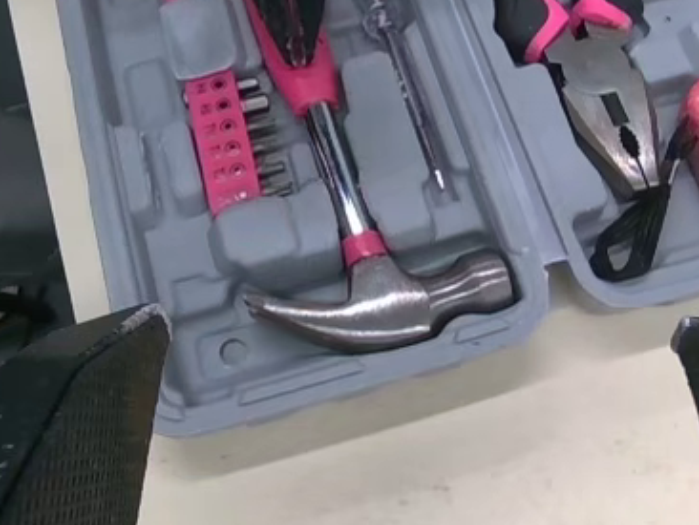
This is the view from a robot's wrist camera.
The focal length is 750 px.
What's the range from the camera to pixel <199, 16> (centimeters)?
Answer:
24.3 centimeters
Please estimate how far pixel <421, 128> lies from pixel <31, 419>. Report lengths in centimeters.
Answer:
17.9 centimeters
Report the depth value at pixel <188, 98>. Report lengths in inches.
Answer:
9.3 inches
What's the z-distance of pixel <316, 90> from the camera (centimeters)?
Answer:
23.3 centimeters
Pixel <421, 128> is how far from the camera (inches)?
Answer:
9.0 inches
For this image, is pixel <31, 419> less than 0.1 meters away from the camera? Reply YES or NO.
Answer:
YES
